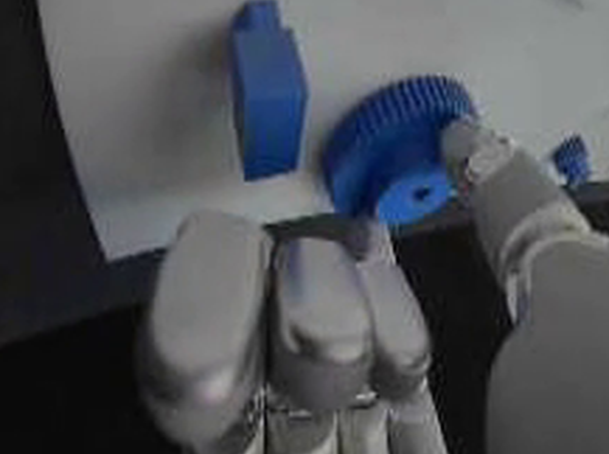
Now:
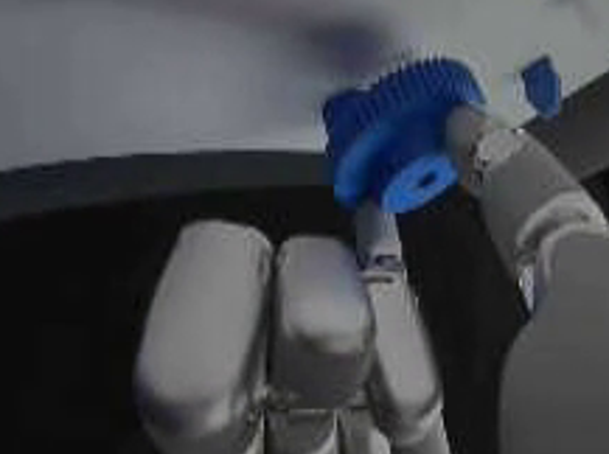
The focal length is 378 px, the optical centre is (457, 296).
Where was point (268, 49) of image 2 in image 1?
[546, 111]
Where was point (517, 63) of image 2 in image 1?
out of view
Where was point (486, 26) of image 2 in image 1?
out of view
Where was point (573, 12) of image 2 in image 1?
out of view
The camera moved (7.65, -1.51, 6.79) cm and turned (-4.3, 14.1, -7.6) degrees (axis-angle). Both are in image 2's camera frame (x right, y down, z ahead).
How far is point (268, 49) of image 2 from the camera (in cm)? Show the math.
Match in image 1: (546, 111)
Lens distortion: too large to triangulate
Depth by eye ≈ 11.1 cm
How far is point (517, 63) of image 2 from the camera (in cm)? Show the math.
Match in image 1: out of view, so can't triangulate
Depth by eye ≈ 18.8 cm
